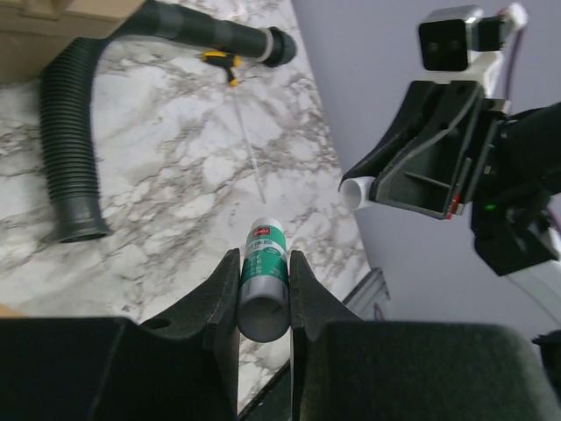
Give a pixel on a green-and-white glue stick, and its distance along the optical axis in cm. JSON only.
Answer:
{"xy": [264, 294], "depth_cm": 9.9}

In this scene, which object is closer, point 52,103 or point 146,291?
point 52,103

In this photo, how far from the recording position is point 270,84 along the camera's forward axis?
671mm

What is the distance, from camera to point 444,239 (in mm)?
788

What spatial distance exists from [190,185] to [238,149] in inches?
4.89

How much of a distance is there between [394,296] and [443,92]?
723mm

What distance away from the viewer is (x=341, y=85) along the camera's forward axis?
813 millimetres

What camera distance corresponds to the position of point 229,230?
524 mm

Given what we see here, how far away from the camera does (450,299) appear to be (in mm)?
815

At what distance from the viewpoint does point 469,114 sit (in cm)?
24.7

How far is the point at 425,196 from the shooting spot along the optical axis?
0.849ft

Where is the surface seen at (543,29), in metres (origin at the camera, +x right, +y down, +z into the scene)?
(0.444, -0.316, 0.581)

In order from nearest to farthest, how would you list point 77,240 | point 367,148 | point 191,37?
point 77,240, point 191,37, point 367,148

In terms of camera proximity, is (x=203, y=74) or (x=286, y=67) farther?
(x=286, y=67)

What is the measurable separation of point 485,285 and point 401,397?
2.845 ft

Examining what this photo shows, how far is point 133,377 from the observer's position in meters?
0.032

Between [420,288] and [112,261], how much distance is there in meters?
0.723

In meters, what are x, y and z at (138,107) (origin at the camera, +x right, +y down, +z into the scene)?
(-0.185, -0.137, 0.437)
